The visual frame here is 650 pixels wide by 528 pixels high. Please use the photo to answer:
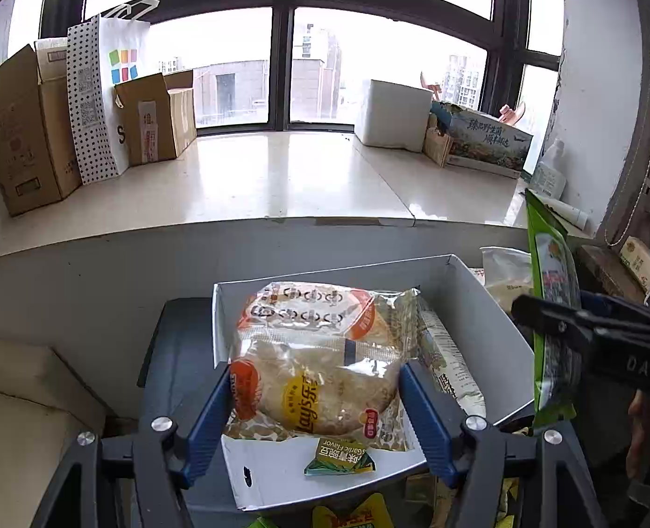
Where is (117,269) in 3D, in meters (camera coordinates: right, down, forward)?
(-0.311, 0.000, 0.351)

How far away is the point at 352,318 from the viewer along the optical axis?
122 millimetres

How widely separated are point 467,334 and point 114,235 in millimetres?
489

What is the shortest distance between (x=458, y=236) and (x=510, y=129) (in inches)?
18.78

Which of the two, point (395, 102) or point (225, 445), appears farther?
point (395, 102)

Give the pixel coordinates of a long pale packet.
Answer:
(449, 364)

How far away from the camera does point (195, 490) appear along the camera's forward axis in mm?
198

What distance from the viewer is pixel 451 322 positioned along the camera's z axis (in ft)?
1.154

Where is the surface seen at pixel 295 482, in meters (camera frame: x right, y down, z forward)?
(-0.028, 0.212, 0.219)

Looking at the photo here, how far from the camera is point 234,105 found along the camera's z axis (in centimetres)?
74.1

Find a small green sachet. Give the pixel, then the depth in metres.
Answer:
[339,458], 0.225 metres

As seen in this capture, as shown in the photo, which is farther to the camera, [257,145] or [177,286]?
[257,145]

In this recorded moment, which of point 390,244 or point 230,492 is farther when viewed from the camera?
point 390,244

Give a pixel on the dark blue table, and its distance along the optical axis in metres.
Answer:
(180, 350), 0.333 metres

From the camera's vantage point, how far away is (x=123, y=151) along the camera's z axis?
1.657 ft

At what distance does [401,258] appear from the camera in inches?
16.59

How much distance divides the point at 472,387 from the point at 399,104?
2.088 feet

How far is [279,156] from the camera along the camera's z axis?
569 mm

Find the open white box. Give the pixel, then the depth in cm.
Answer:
(493, 322), 27.7 cm

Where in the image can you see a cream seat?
(8, 416)

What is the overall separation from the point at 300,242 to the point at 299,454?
261 millimetres

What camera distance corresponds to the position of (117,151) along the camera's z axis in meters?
0.478
